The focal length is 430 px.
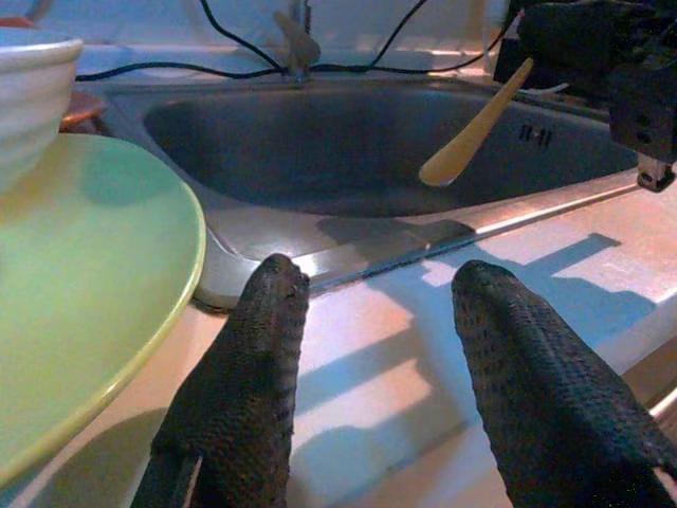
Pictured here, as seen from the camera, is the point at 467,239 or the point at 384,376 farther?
the point at 467,239

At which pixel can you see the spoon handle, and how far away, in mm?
[476, 123], 210 mm

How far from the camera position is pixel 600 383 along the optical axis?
6.1 centimetres

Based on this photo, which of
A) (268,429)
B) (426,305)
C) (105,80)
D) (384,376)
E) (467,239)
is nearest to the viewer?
(268,429)

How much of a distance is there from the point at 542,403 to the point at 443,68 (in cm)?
75.4

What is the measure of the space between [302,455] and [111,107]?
1.220 feet

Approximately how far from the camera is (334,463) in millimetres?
103

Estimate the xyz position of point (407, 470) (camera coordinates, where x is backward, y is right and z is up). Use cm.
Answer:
(-10.5, 1.6, -5.3)

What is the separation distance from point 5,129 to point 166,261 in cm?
5.8

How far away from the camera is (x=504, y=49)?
2.011 ft

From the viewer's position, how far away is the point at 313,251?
0.176 metres

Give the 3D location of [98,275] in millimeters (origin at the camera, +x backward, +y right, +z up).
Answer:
(-139, -80, -7)

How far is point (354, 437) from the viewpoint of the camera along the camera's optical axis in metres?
0.109

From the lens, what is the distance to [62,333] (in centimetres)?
11.5

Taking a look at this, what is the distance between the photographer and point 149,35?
474 mm

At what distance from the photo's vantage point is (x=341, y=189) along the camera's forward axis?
58.4 centimetres

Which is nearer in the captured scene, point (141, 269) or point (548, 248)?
point (141, 269)

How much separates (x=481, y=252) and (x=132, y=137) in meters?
0.259
